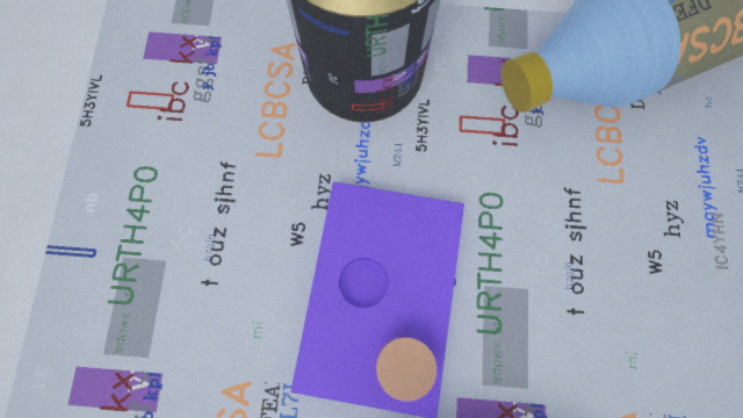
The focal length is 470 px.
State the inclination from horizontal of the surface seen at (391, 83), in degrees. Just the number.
90
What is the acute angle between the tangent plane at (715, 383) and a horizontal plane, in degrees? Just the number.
0
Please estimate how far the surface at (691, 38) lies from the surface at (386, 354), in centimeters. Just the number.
22.0
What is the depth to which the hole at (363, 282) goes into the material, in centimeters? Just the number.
0.6
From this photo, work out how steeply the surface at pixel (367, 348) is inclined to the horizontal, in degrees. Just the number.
0
